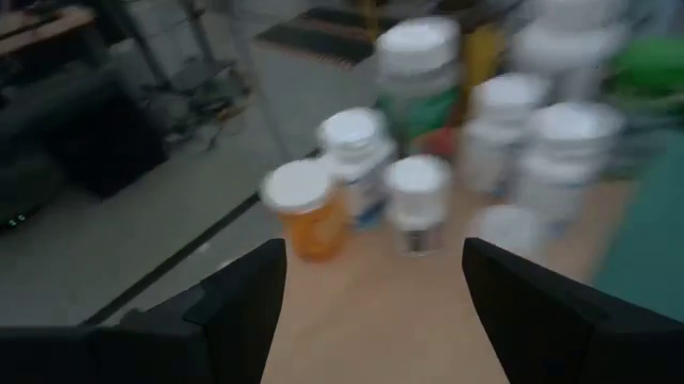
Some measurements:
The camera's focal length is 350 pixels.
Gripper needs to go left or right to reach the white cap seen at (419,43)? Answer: right
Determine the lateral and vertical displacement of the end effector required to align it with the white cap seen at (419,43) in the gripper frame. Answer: right by 0.040 metres / up by 0.073 metres
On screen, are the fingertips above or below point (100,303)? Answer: above
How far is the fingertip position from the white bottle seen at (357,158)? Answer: 0.125 metres
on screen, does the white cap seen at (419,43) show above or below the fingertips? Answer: above
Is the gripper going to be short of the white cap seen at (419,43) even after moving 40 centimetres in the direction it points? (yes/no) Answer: no
